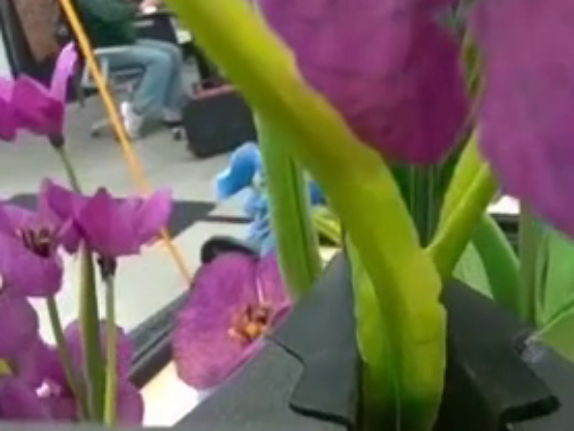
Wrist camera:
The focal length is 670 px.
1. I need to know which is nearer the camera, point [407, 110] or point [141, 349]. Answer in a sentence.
In this photo, of point [407, 110] and point [141, 349], the one closer to the camera is point [407, 110].
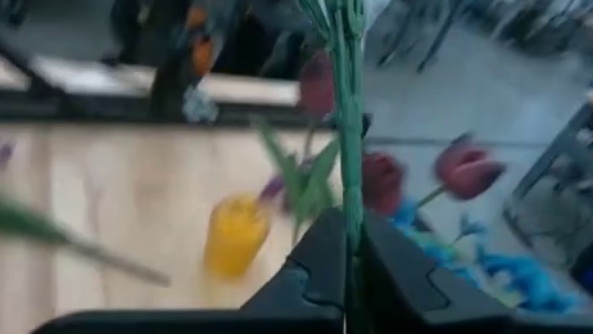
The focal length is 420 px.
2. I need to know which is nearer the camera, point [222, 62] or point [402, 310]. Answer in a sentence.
In this photo, of point [222, 62] and point [402, 310], the one closer to the camera is point [402, 310].
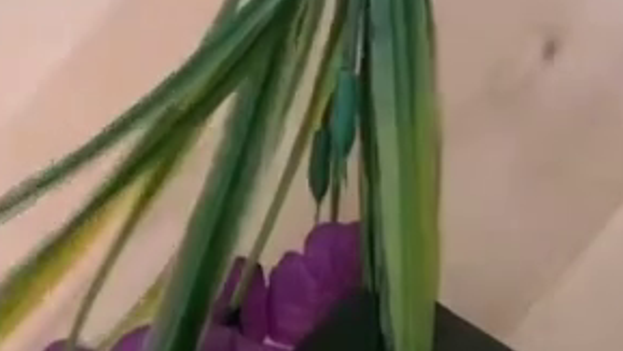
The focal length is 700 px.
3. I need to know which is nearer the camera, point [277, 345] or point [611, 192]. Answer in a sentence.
In this photo, of point [277, 345] and point [611, 192], the one closer to the camera is point [277, 345].
